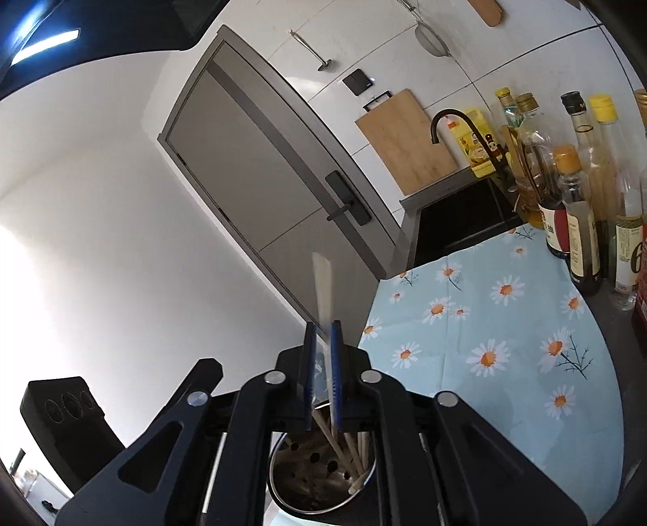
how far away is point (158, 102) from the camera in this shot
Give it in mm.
roughly 1070 mm
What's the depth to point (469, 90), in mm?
roughly 601 mm
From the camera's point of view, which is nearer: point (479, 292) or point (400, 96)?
point (479, 292)
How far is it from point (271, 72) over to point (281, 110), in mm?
roughly 200 mm
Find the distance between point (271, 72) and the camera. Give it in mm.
roughly 838 mm
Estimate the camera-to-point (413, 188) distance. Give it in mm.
roughly 917 mm
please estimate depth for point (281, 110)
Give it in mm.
roughly 954 mm
